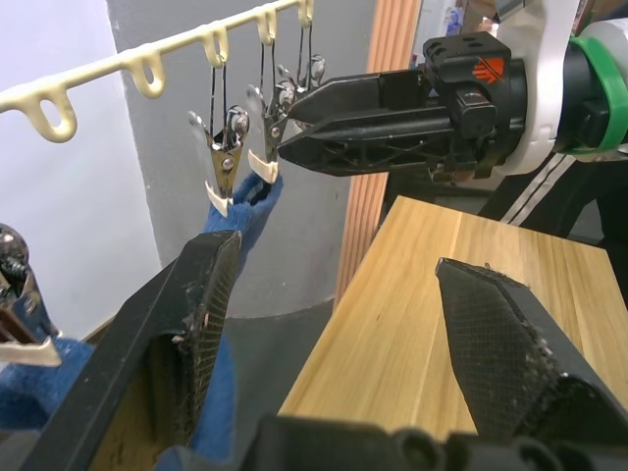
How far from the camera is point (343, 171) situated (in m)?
0.157

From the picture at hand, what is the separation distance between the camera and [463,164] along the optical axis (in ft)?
0.508

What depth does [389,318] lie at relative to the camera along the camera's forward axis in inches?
16.32

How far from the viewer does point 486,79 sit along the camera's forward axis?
0.141 meters

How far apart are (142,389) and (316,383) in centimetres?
31.4

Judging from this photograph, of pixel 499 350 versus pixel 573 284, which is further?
pixel 573 284

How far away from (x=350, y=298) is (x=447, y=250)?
16.8 cm

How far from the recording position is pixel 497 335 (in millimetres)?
75

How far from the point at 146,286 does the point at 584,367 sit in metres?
0.074

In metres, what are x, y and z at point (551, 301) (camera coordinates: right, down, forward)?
(0.266, 0.074, 0.434)

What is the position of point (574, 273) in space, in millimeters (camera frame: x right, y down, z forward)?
(313, 46, 466)

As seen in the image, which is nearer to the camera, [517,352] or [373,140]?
[517,352]

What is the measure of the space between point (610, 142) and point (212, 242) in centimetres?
15.9

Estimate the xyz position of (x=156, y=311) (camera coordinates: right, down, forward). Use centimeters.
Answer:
(-2.6, 1.3, 6.5)

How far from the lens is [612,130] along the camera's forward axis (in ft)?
0.487

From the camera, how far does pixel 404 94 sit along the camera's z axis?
17.7 centimetres

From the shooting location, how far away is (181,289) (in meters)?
0.069

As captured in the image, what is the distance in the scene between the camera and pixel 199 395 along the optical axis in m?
0.069

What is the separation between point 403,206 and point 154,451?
0.616 meters

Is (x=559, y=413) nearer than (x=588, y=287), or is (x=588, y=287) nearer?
(x=559, y=413)

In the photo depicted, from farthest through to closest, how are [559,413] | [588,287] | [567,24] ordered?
1. [588,287]
2. [567,24]
3. [559,413]

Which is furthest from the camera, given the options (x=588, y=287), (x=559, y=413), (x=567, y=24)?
(x=588, y=287)

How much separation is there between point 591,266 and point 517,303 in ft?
1.634
